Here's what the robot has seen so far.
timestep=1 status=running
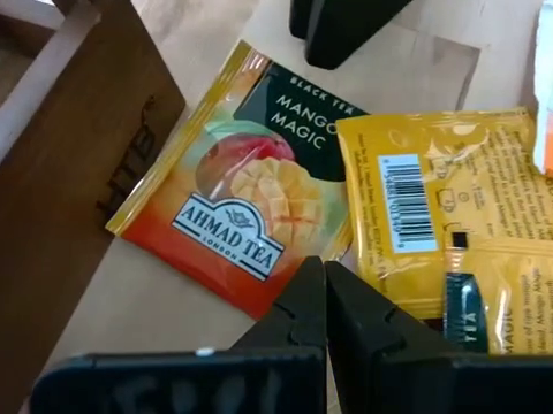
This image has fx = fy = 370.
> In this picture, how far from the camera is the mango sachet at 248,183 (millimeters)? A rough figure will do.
roughly 111 millimetres
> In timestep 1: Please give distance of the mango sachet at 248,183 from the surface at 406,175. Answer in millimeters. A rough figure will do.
roughly 46 millimetres
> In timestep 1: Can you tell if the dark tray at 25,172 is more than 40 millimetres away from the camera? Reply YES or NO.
YES
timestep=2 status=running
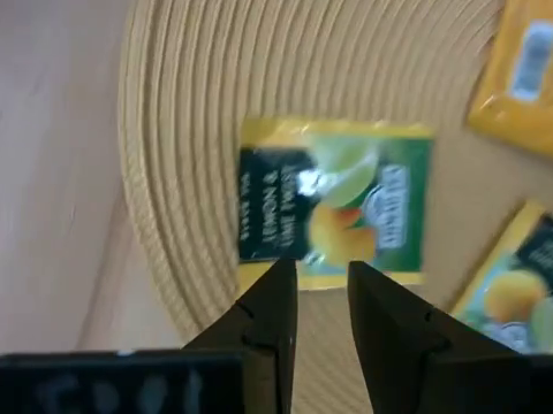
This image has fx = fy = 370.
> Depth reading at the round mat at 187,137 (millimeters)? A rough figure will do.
roughly 133 millimetres
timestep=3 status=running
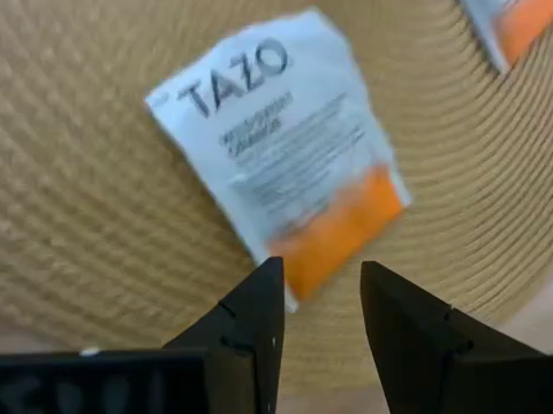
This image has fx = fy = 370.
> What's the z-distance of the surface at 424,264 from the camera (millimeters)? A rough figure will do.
roughly 158 millimetres
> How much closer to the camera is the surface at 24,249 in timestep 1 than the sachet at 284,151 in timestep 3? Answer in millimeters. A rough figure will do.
35 millimetres
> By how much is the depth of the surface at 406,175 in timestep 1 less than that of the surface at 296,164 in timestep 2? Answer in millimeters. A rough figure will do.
31 millimetres
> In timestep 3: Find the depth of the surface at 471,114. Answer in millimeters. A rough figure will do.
roughly 164 millimetres
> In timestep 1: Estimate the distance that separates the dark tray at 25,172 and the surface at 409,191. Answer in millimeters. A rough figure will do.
roughly 95 millimetres
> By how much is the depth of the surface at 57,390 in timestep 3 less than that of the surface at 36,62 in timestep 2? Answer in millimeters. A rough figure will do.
88 millimetres
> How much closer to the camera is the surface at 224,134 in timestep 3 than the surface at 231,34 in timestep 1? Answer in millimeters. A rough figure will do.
23 millimetres
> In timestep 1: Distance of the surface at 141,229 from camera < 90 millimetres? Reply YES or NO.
NO
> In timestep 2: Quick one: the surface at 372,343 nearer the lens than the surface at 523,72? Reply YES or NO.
YES
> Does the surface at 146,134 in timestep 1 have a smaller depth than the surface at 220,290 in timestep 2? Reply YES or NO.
YES
